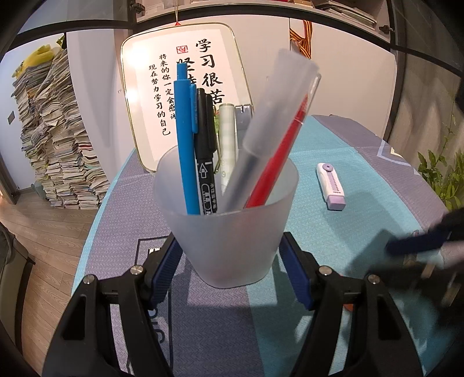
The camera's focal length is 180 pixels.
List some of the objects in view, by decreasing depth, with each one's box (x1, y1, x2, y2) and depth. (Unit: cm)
white calligraphy sign: [122, 23, 251, 171]; 19.7 cm
black marker: [194, 88, 217, 215]; 9.9 cm
red pen: [245, 96, 308, 208]; 8.7 cm
blue pen: [174, 63, 200, 215]; 8.3 cm

